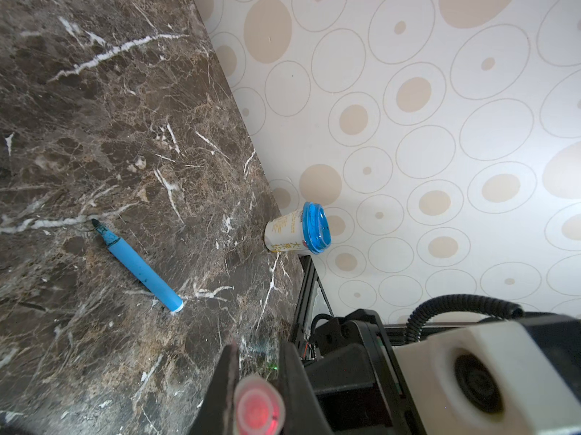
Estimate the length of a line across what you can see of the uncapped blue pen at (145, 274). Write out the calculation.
True size: about 12.0 cm
Opposite edges: (91, 220), (180, 309)
Apparent size = sqrt((180 - 91)^2 + (309 - 220)^2) = 126 px
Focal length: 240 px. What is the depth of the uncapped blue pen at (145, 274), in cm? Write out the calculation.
Depth = focal length * true size / apparent size = 240 * 12.0 / 126 = 22.9 cm
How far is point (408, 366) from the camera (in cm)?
13.8
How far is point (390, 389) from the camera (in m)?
0.134
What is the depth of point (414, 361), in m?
0.132
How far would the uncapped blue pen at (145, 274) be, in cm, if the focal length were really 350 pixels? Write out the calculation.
Depth = focal length * true size / apparent size = 350 * 12.0 / 126 = 33.3 cm
